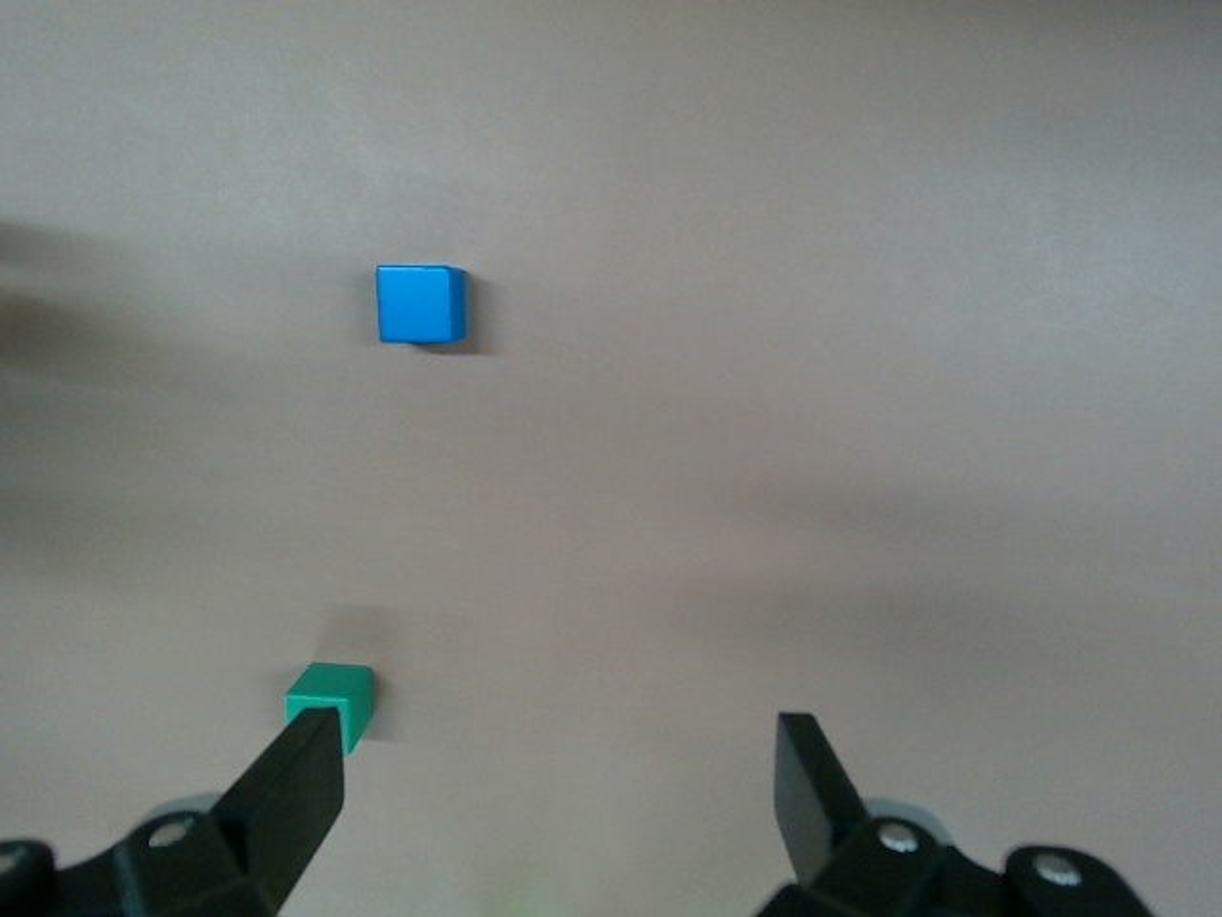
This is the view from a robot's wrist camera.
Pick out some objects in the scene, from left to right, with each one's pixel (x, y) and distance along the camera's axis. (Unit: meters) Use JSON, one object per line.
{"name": "green cube", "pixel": [346, 688], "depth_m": 0.565}
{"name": "blue cube", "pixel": [417, 304], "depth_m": 0.482}

